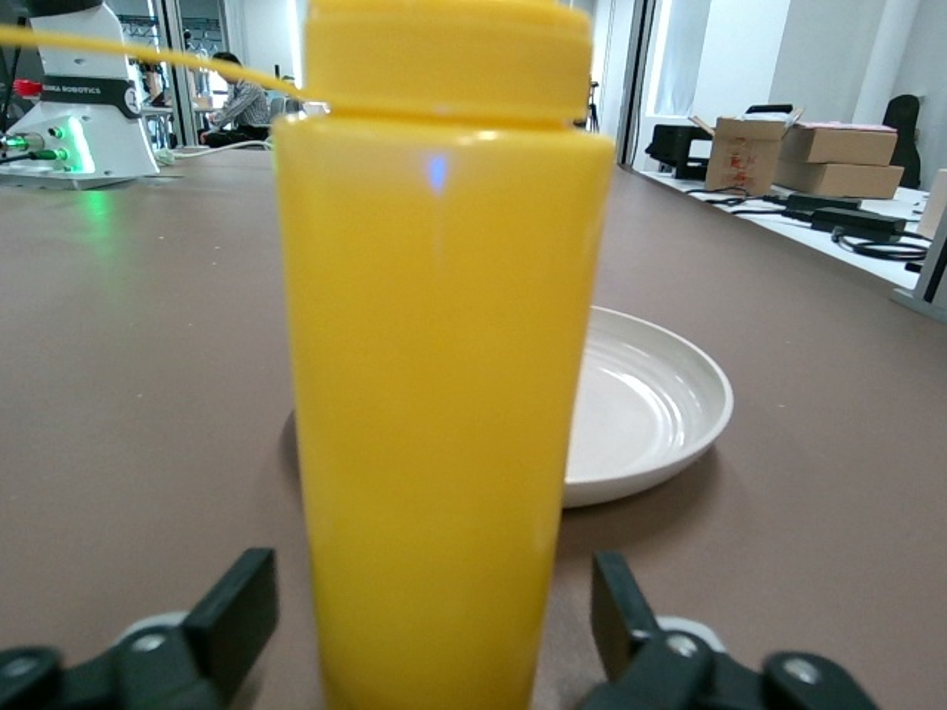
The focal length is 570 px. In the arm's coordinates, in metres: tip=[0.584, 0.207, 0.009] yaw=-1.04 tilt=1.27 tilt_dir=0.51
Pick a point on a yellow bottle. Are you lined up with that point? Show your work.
Yellow bottle: at (441, 200)
Spot straight below the gripper: (439, 609)
Gap right in the image: about 0.002 m
Gap up in the image: about -0.049 m (measured parallel to the ground, though from here the point appears above the landing spot)
Image right, in the arm's axes = (cos(yaw), sin(yaw)) = (cos(-1.04), sin(-1.04)) = (0.506, -0.862)
Image up, in the arm's axes = (-sin(yaw), cos(yaw)) = (0.862, 0.506)
Move = gap right * image right + gap up * image up = 0.002 * (0.506, -0.862) + (-0.049) * (0.862, 0.506) = (-0.041, -0.027) m
New position = tip + move = (0.584, 0.207) + (-0.041, -0.027) = (0.543, 0.180) m
Length of the move = sqrt((-0.041)^2 + (-0.027)^2) = 0.049 m
Lined up (within 0.02 m)? 0.049 >= 0.02, so no
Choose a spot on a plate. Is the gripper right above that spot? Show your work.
Plate: at (656, 400)
Spot straight below the gripper: (439, 609)
Gap right in the image: about 0.100 m
Gap up in the image: about 0.117 m
Image right, in the arm's axes = (cos(yaw), sin(yaw)) = (cos(-1.04), sin(-1.04)) = (0.506, -0.862)
Image up, in the arm's axes = (-sin(yaw), cos(yaw)) = (0.862, 0.506)
Move = gap right * image right + gap up * image up = 0.100 * (0.506, -0.862) + 0.117 * (0.862, 0.506) = (0.151, -0.027) m
New position = tip + move = (0.584, 0.207) + (0.151, -0.027) = (0.735, 0.180) m
Length of the move = sqrt(0.151^2 + (-0.027)^2) = 0.153 m
Lined up (within 0.02 m)? 0.153 >= 0.02, so no
